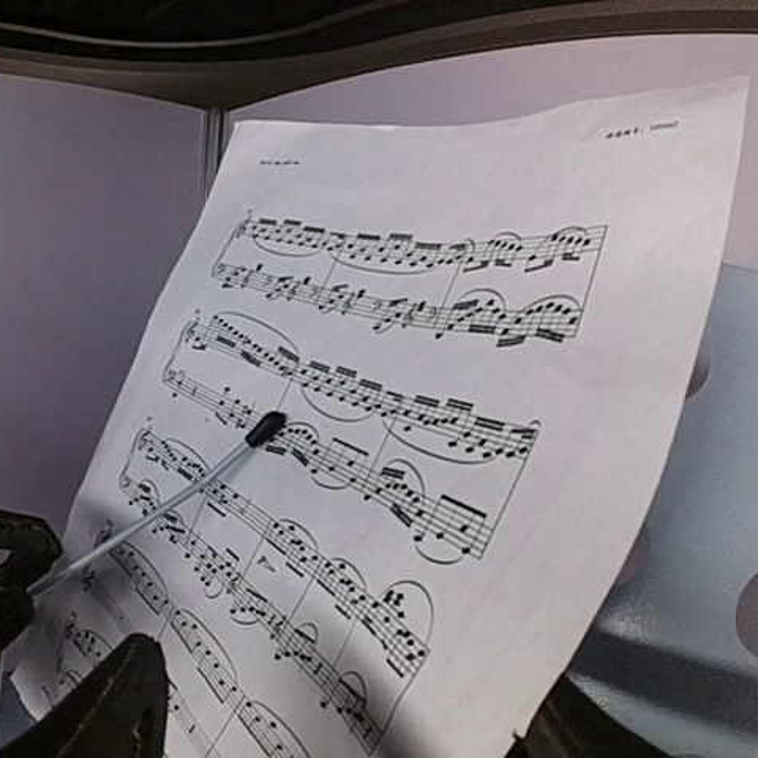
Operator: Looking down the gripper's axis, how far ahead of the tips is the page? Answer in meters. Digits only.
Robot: 0.073
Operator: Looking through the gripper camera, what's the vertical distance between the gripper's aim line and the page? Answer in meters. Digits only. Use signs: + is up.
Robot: +0.048
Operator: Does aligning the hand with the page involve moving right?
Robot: Yep.
